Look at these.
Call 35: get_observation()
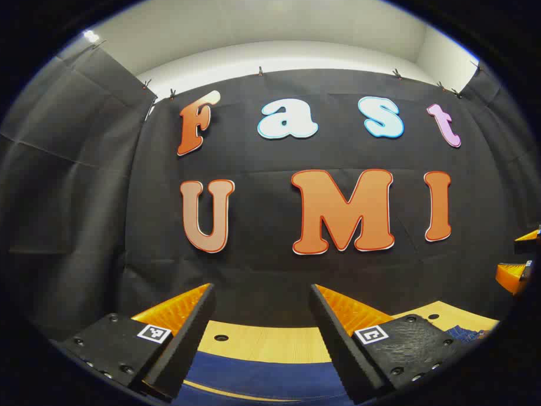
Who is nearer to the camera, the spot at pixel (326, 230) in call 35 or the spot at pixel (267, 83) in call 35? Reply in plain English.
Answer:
The spot at pixel (326, 230) in call 35 sits closer.
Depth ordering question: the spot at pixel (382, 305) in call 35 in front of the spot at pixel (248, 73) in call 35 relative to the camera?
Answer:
yep
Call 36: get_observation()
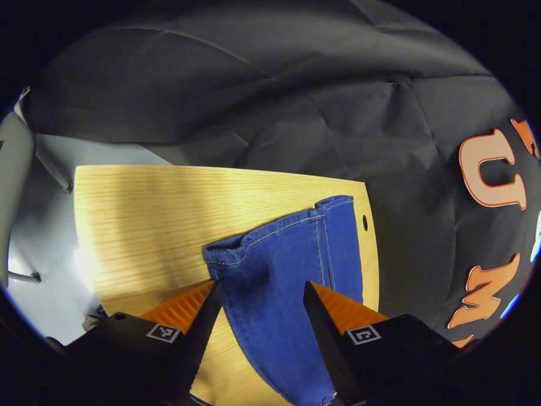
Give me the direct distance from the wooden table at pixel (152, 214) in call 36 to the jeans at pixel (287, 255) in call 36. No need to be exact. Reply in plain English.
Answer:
Straight line: 18 cm.
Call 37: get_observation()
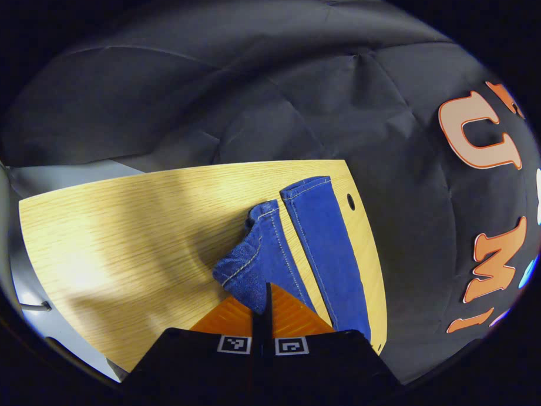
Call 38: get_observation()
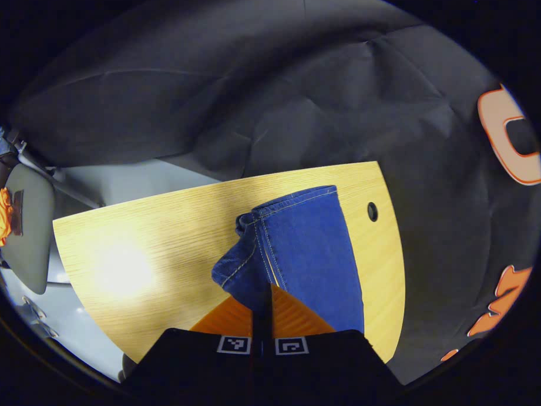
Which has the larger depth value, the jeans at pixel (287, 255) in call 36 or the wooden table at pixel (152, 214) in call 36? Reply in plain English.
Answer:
The jeans is farther.
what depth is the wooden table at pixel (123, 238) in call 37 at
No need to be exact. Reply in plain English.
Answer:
It's roughly 12 cm from the lens.
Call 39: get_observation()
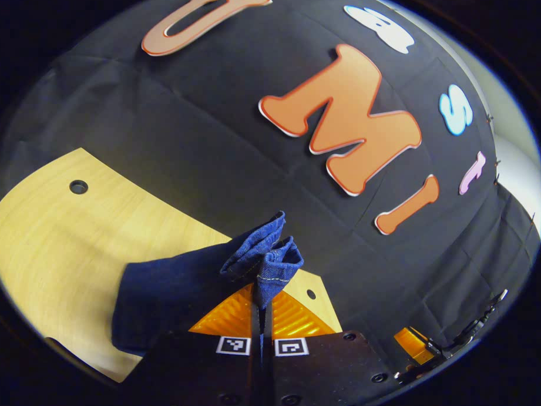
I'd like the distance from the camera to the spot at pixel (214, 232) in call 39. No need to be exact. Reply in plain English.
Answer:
Close to 57 cm.
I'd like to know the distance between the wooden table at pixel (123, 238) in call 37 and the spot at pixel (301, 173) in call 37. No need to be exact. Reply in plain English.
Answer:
I get 33 cm.
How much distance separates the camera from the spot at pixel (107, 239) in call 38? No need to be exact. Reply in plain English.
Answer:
Maybe 19 cm.
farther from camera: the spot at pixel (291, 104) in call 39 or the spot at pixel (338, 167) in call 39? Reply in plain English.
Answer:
The spot at pixel (338, 167) in call 39 sits farther back.
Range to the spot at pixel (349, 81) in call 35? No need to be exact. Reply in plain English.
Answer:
Maybe 66 cm.
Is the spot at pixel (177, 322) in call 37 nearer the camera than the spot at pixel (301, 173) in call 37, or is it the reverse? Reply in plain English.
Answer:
The spot at pixel (177, 322) in call 37 is the nearer one.
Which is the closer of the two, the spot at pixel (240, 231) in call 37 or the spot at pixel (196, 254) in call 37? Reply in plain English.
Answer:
The spot at pixel (196, 254) in call 37 is nearer.
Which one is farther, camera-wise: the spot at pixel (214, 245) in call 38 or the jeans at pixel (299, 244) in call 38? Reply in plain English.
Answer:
I think the jeans at pixel (299, 244) in call 38.
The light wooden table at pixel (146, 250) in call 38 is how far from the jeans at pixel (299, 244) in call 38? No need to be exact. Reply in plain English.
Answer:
Close to 26 cm.
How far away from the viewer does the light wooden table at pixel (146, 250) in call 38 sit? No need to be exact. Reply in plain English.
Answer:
It's 22 cm away.
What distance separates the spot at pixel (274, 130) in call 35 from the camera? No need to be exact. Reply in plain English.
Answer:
Close to 70 cm.
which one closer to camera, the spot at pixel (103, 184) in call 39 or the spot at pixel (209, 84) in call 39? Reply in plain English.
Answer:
It looks like the spot at pixel (209, 84) in call 39 is nearer.
